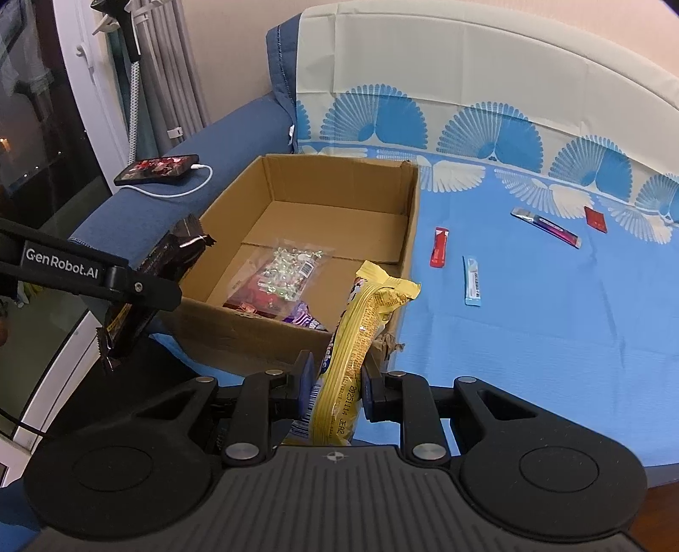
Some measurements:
Answer this for the image: the spot at (122, 101) closer to the camera than the spot at (354, 186)? Answer: no
The spot at (566, 79) closer than 9.4 inches to the lens? Answer: no
Which would the camera see as farther away: the spot at (421, 398) or the spot at (399, 64)? Answer: the spot at (399, 64)
How far away does the spot at (340, 143) sit from the point where this was shot? Answer: Roughly 30.3 inches.
